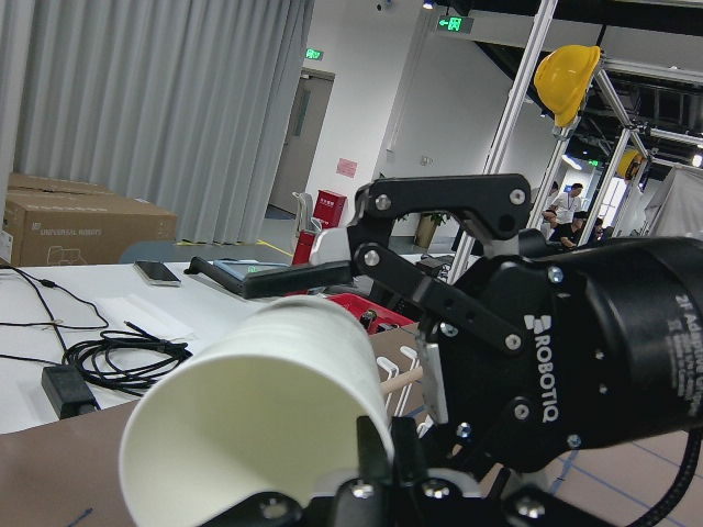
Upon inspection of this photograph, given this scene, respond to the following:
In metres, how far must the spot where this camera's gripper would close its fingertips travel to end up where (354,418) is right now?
0.042

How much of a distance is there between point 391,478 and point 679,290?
0.119 meters

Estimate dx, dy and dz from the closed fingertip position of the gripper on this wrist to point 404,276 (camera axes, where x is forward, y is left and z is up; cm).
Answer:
(1.4, -0.5, 5.4)

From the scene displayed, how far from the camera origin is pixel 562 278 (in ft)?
0.609

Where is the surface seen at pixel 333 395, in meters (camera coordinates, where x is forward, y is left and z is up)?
(0.208, 0.009, -0.053)

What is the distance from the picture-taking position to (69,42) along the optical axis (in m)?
3.171

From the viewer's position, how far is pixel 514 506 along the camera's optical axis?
0.352 feet

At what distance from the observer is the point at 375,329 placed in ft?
4.549

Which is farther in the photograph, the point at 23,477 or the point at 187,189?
the point at 187,189

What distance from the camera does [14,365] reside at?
0.806 meters

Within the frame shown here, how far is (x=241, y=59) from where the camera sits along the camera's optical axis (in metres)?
4.173

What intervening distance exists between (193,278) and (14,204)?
1.696 metres

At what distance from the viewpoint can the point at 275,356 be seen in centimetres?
13.8

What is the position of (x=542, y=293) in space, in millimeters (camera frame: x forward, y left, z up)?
(184, -68, -10)

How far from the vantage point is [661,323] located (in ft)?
0.552

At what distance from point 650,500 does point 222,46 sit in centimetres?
411.8

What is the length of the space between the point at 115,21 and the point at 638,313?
3931mm

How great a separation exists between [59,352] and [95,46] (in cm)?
311.3

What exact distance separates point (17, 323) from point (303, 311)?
957mm

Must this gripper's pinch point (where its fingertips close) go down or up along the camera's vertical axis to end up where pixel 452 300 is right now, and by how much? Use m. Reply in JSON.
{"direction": "up", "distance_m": 0.046}

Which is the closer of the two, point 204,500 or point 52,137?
point 204,500

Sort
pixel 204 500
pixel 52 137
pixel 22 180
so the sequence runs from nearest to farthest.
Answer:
pixel 204 500 → pixel 22 180 → pixel 52 137

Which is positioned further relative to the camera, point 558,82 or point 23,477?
point 558,82

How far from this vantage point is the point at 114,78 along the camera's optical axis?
344.8 centimetres

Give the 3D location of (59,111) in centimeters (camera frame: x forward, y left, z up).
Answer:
(326.0, 188.8, 99.1)

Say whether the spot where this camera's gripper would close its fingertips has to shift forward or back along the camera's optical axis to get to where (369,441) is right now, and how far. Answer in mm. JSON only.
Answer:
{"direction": "back", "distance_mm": 20}

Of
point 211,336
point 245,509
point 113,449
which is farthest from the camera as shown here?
point 211,336
